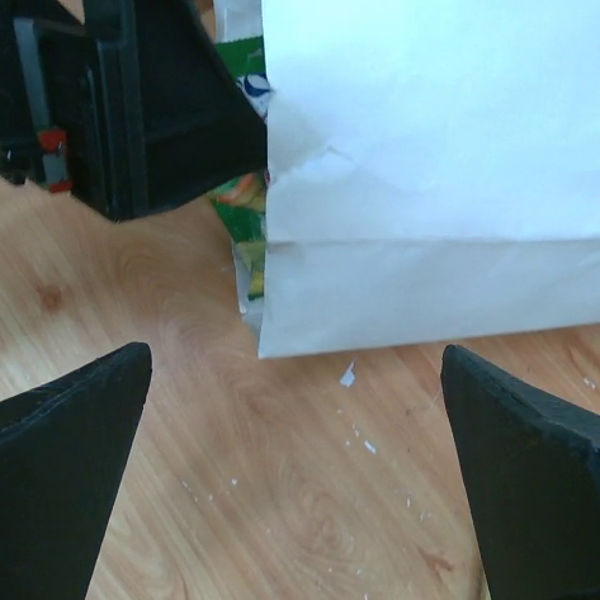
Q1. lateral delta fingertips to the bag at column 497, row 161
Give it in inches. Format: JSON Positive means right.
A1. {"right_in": 2.9}

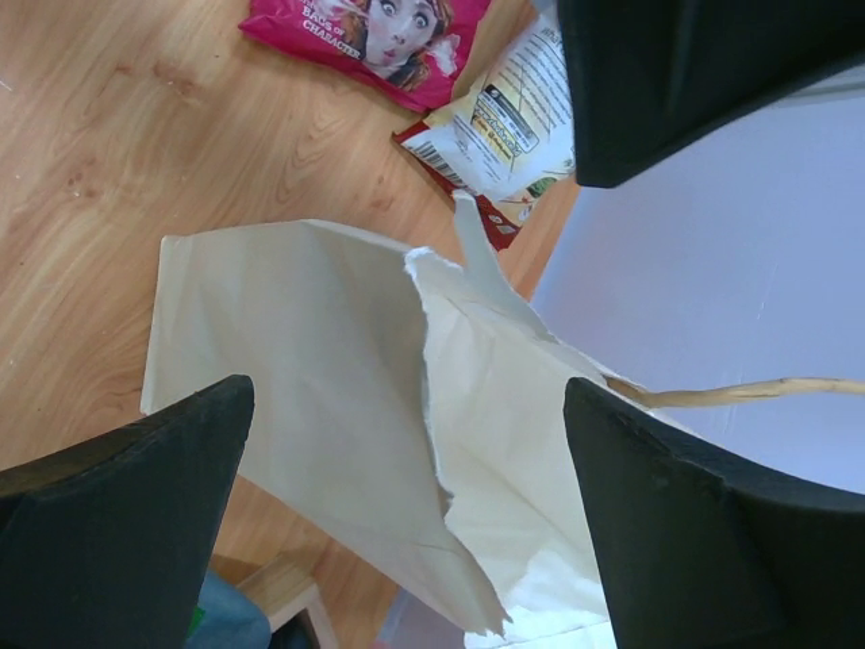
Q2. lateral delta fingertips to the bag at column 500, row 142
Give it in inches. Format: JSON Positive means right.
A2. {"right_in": 2.7}

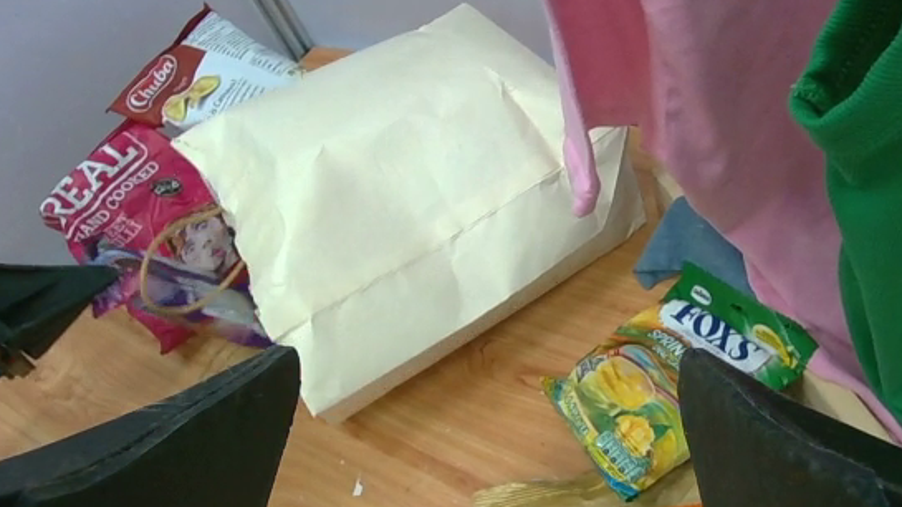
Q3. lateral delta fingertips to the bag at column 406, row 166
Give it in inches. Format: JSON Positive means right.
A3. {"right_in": -2.9}

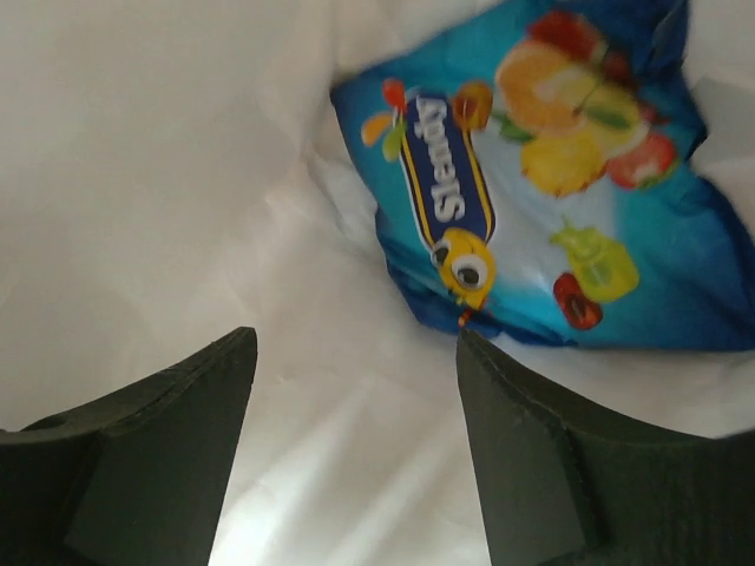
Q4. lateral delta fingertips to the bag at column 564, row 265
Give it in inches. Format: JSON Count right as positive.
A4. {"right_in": 4.0}

